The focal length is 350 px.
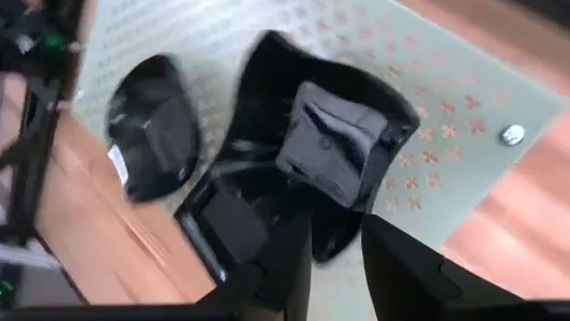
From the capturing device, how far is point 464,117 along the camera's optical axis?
0.516 ft

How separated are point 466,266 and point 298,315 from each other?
26.9 cm

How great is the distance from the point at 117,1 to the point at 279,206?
0.218 meters

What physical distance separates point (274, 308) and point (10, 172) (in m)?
0.877

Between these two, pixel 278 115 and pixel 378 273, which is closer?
pixel 378 273

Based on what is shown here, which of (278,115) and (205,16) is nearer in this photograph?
(278,115)

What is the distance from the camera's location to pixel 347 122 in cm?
16.0

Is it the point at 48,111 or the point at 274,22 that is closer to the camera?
the point at 274,22

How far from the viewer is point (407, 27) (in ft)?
0.544

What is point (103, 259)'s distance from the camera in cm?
61.6

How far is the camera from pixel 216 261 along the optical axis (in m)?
0.226

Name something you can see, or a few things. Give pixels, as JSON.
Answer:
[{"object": "clustered plates", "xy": [333, 146]}]

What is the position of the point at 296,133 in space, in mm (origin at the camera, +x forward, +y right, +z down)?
(179, 6, -14)

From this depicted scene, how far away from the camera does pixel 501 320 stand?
4.0 centimetres

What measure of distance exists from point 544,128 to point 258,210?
0.145 metres

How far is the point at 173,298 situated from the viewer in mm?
525

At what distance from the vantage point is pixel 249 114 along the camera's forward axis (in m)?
0.185

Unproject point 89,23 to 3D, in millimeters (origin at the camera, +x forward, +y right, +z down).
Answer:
(537, -292, -205)
